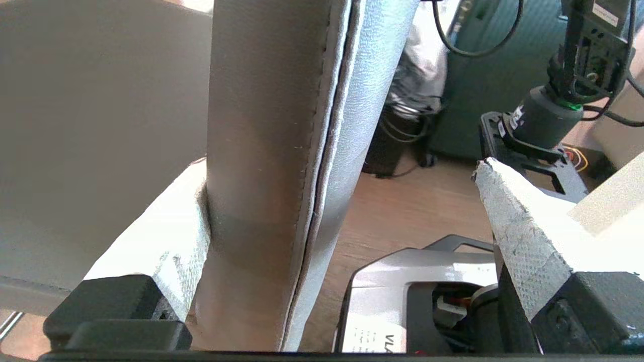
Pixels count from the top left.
Q: Tell me the distance from the camera to point (423, 31). Give it in inches. Return JSON.
A: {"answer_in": 36.3}
